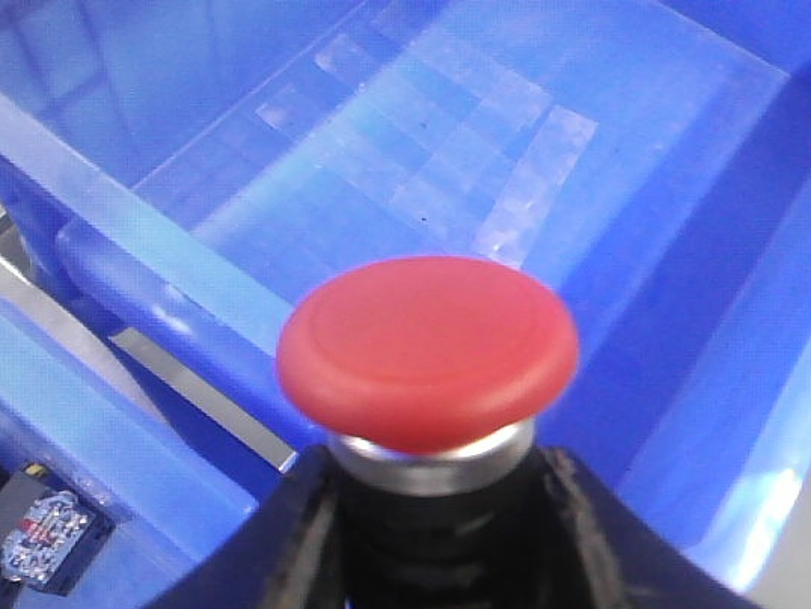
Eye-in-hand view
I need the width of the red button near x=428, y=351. 3.8 centimeters
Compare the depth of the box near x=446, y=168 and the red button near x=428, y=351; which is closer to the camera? The red button
